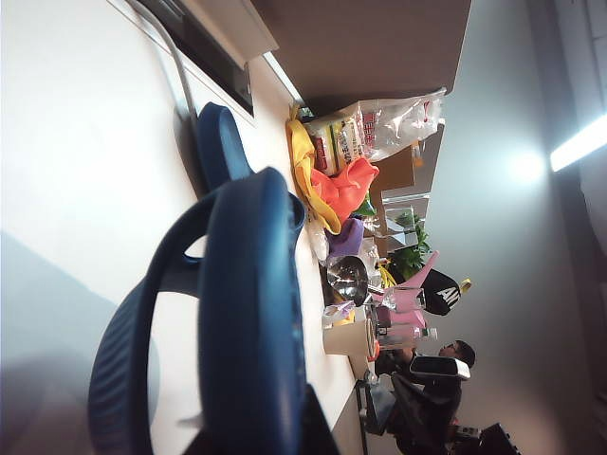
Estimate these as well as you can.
Query: Give the depth of the resting slipper at x=216, y=142 relative to the camera. [cm] No need to be exact. Write numbers in words.
Result: forty-two centimetres
Query: Let me check the distance from point x=230, y=38 to the resting slipper at x=216, y=142. [cm] No need to be exact. Write numbers in words.
Result: twenty-five centimetres
Query: Along the viewing direction, how far away is point x=230, y=38 in cm? No need to be exact. Write numbers in words.
Result: fifty-nine centimetres
Query: Say whether point x=539, y=414 is located less than 970 centimetres from the camera that shot this.
Result: yes
Query: Who's closer to the camera, point x=497, y=107 or point x=393, y=74?
Result: point x=393, y=74
Query: Along the viewing direction, how far away is point x=84, y=366 in cm? No need to be exact. Write numbers in words.
Result: twenty-seven centimetres
Query: I'm checking: point x=569, y=59 further than 200 centimetres from the camera?
Result: yes
Query: At what distance from the camera does point x=314, y=308 appear in cm? No need to be exact. Write numbers in words.
Result: eighty-six centimetres
